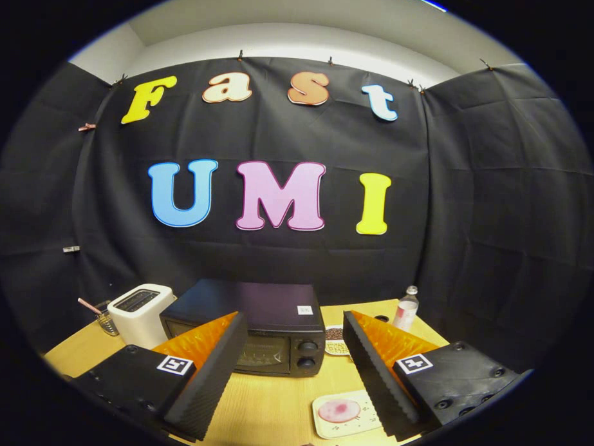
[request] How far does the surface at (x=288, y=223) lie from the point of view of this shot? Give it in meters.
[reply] 0.858 meters.
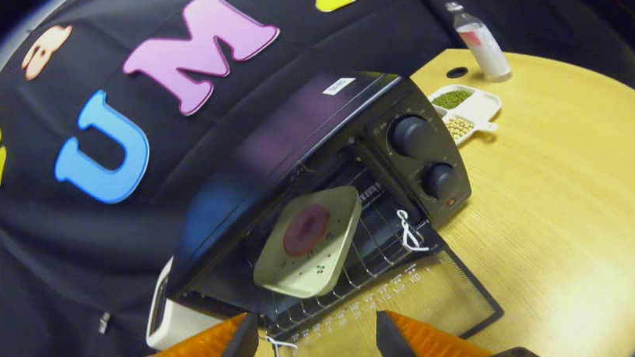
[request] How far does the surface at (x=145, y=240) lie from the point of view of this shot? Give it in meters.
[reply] 0.667 meters.
